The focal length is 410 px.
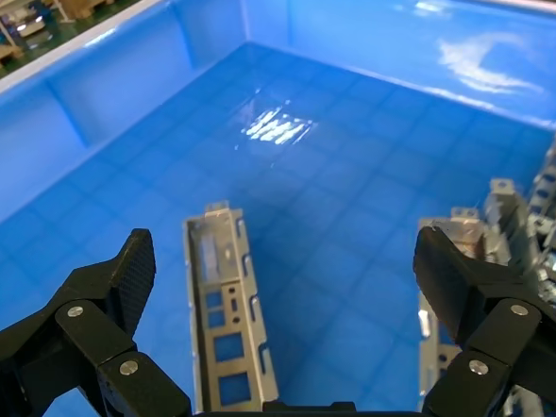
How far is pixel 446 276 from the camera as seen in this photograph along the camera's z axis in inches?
5.26

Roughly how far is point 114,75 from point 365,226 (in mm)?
233

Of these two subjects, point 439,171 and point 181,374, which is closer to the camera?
point 181,374

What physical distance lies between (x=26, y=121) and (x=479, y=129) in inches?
12.94

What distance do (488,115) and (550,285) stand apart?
165mm

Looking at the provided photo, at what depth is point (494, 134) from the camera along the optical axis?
30.1 cm

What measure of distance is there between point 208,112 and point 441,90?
19.2cm

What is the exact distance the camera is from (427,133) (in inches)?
12.21

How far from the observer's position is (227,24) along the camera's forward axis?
40.3 centimetres

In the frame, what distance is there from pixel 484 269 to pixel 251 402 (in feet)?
0.398

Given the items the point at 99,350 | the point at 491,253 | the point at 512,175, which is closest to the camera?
the point at 99,350

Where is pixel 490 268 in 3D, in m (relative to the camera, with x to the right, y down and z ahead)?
(0.065, 0.018, 0.127)

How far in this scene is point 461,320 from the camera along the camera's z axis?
0.124m

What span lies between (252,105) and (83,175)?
0.152 metres

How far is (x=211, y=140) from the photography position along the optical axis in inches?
13.19

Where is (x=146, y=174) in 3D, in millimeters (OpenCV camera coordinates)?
(-103, -27, 317)

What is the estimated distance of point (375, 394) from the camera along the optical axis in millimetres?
195

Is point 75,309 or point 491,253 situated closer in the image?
point 75,309

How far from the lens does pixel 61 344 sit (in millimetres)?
99

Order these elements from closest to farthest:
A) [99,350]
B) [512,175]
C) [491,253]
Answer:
[99,350], [491,253], [512,175]

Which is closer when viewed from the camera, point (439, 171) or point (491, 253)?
point (491, 253)

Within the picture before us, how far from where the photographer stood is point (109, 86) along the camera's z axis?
330mm

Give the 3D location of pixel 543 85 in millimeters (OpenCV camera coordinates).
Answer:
(177, -82, 283)
